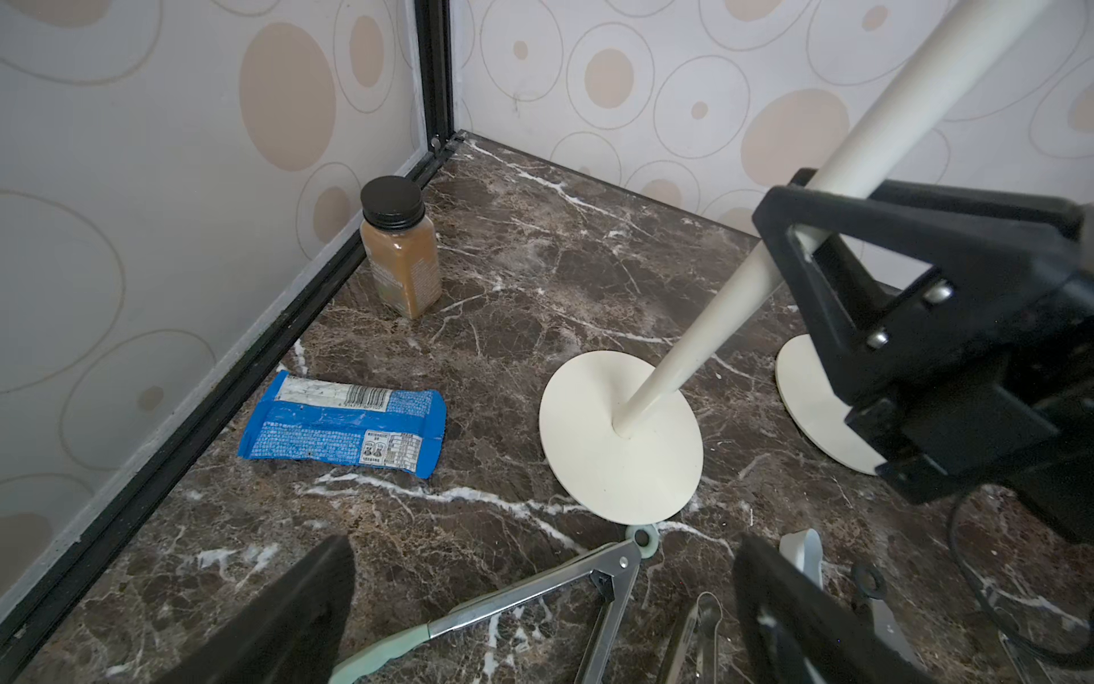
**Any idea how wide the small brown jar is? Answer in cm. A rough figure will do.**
Around 5 centimetres across.

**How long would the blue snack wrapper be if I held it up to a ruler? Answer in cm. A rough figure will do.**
Probably 13 centimetres.

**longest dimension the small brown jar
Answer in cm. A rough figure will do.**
Maybe 11 centimetres.

